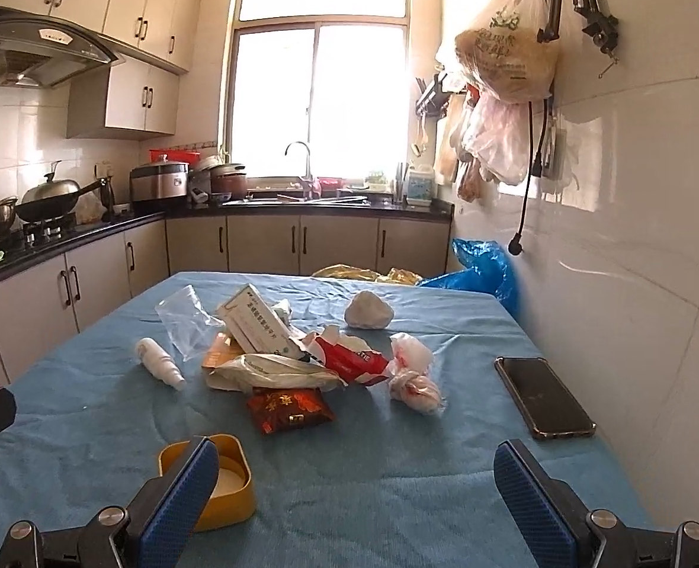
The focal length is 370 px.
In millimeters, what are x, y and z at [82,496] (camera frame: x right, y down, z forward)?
(-217, 159, 193)

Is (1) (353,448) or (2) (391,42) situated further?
(2) (391,42)

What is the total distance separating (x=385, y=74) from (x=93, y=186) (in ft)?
5.960

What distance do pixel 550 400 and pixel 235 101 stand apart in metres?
2.490

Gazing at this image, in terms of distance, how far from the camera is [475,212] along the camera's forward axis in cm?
131.9

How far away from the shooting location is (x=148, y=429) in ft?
0.943

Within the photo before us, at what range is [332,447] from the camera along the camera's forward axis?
0.964 feet

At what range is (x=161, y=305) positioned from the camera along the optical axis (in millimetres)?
393

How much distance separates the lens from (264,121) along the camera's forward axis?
220.1 centimetres

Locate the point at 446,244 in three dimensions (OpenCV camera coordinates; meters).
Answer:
(0.478, -0.201, 1.745)

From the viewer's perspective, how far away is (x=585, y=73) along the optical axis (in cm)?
52.5

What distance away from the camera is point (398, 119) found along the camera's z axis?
2.143 m

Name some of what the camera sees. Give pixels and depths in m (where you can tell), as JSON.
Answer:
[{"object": "yellow tub", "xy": [223, 484]}, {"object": "blue bag", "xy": [481, 269], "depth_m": 0.991}, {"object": "knotted white bag", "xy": [415, 382], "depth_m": 0.349}, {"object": "black phone", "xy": [543, 397], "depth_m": 0.369}, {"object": "crumpled white wad", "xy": [368, 309], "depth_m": 0.524}]

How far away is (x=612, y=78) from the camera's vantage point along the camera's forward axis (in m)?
0.443

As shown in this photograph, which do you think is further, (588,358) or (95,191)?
(95,191)

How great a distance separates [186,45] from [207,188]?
1057 millimetres

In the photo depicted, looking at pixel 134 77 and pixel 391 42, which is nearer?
pixel 134 77

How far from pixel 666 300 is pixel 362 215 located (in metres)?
1.452
